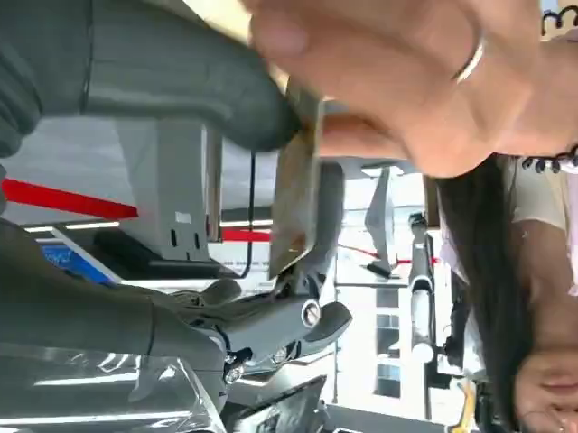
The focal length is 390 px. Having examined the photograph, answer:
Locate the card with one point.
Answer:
(294,180)

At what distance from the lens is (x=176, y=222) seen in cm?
102.0

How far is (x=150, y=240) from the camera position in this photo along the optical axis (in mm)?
982

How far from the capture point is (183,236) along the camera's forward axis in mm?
1019

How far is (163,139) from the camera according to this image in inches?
41.25

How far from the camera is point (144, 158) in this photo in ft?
3.43

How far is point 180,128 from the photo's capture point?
109.7 centimetres

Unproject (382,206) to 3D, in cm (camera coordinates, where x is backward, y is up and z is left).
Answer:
(-292.3, 7.6, -68.5)

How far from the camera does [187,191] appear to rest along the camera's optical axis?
1090 mm

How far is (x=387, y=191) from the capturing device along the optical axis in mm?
2919

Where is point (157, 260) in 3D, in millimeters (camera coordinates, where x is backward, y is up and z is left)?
(-965, -110, 331)

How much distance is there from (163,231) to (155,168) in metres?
0.18
